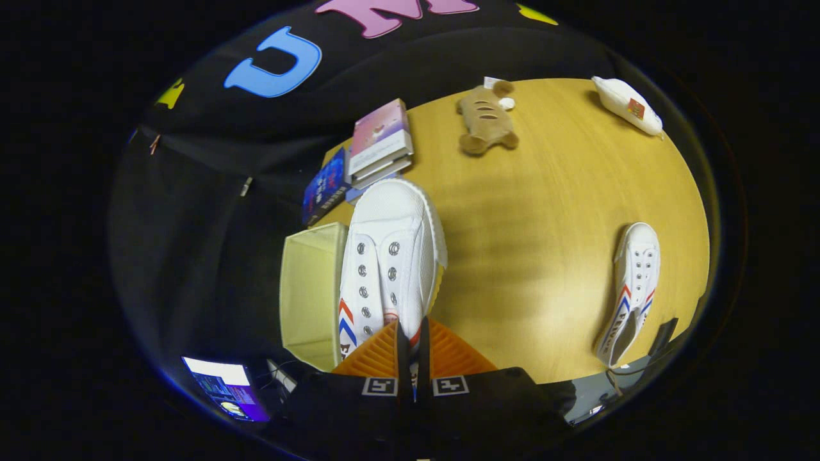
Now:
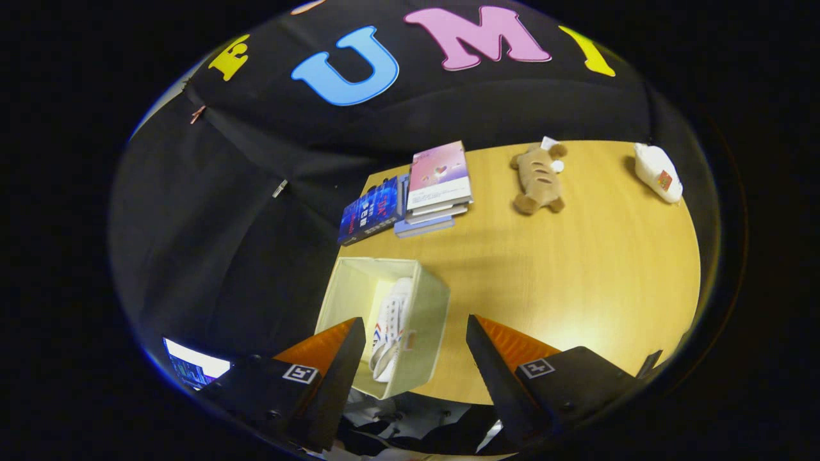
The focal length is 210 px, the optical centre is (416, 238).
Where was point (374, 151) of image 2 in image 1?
[324, 128]
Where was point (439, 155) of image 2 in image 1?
[378, 116]
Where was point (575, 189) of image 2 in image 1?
[531, 124]
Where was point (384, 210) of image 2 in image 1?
[333, 181]
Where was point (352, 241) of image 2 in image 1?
[314, 220]
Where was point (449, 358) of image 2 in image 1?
hidden
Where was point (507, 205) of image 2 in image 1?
[455, 150]
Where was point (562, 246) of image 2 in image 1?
[524, 185]
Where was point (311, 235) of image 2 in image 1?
[286, 224]
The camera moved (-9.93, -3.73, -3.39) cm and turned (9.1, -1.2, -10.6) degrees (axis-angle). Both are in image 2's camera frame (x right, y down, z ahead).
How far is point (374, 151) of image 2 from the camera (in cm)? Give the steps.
In image 1: (324, 128)
Lens distortion: too large to triangulate
Depth: about 80.6 cm
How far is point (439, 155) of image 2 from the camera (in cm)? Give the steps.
In image 1: (378, 116)
Lens distortion: too large to triangulate
Depth: about 57.8 cm
